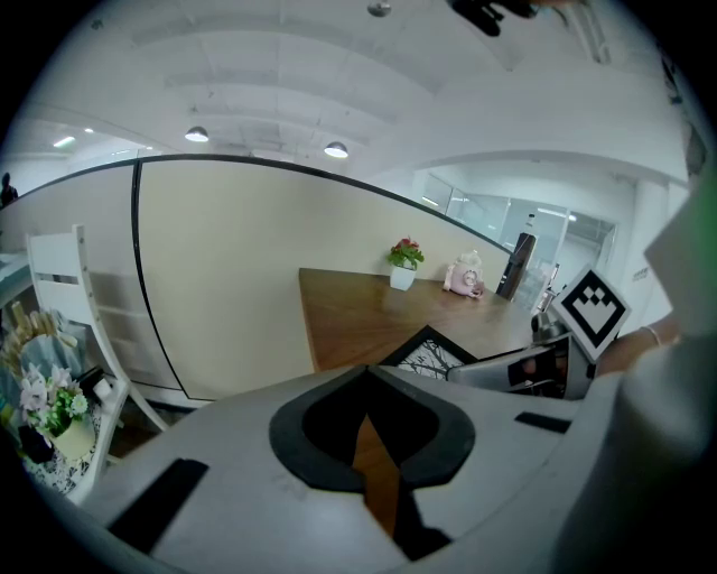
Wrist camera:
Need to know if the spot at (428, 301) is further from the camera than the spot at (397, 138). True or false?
False.
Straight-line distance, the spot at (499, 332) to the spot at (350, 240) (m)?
Measured in 3D, the distance from the spot at (499, 332) to the spot at (350, 240) is 0.489 metres.
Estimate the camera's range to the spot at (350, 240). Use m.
The camera sees the spot at (350, 240) at a depth of 0.488 metres.
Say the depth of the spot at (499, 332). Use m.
The spot at (499, 332) has a depth from the camera of 0.365 metres.
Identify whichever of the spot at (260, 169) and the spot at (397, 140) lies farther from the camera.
Given the spot at (260, 169) and the spot at (397, 140), the farther one from the lens is the spot at (397, 140).
